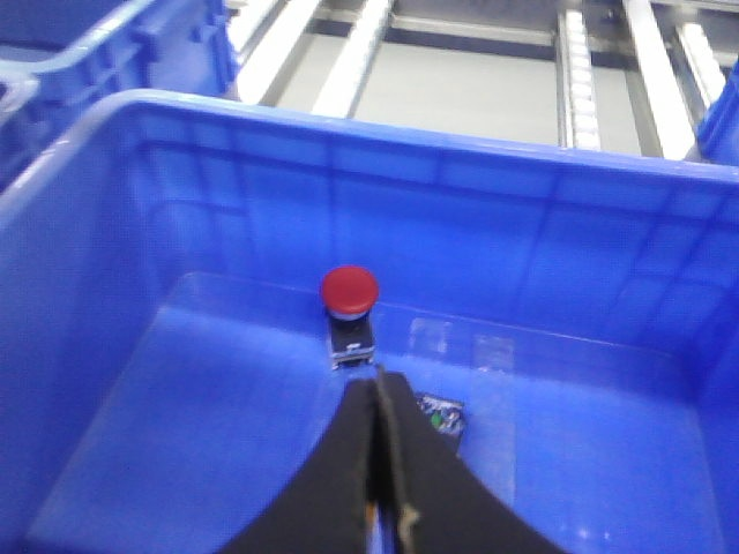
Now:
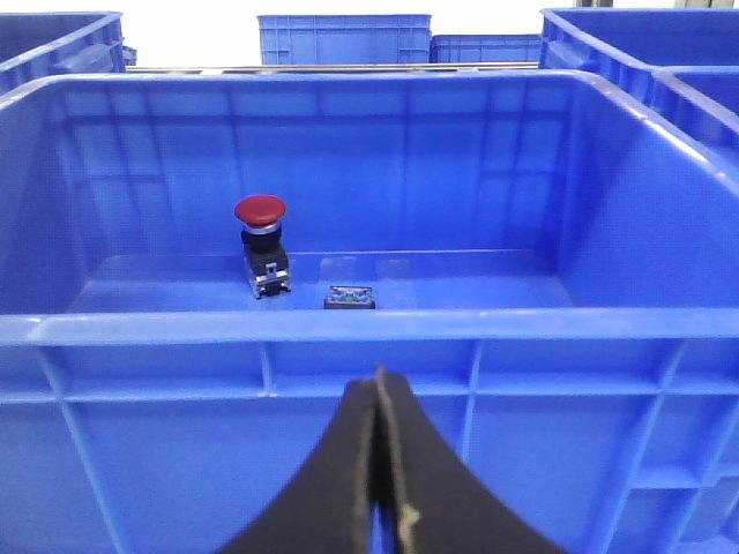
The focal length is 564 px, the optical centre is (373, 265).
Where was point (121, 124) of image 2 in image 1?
[203, 154]
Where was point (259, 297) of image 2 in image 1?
[336, 367]
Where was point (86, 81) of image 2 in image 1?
[163, 106]
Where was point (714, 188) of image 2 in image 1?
out of view
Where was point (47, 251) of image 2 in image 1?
[116, 299]
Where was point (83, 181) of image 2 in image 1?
[159, 204]
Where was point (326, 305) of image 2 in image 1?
hidden
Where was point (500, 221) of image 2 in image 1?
[639, 321]
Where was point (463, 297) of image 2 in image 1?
[572, 419]
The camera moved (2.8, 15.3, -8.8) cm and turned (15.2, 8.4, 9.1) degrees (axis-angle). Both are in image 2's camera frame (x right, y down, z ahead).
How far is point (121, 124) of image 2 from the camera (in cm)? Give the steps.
Match in image 1: (203, 154)
Lens distortion: small
With the camera's turn undone = (203, 154) rotated by (-15.2, -8.4, -9.1) degrees = (106, 339)
Disparity in y = 339 − 124 = 215 px
Pixels from centre = 339 − 265 = 74 px
Depth = (focal length × move down − pixels from centre × move ahead) ÷ disparity = (564 × 15.3 − 74 × (-8.8)) ÷ 215 = (8629.2 − (-651.2)) ÷ 215 = 9280.4 ÷ 215 = 43.2 cm
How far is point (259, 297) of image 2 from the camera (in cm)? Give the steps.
Match in image 1: (336, 367)
Lens distortion: small
With the camera's turn undone = (336, 367) rotated by (-15.2, -8.4, -9.1) degrees = (276, 549)
Disparity in y = 549 − 297 = 252 px
Pixels from centre = 549 − 265 = 284 px
Depth = (focal length × move down − pixels from centre × move ahead) ÷ disparity = (564 × 15.3 − 284 × (-8.8)) ÷ 252 = (8629.2 − (-2499.2)) ÷ 252 = 11128.4 ÷ 252 = 44.2 cm
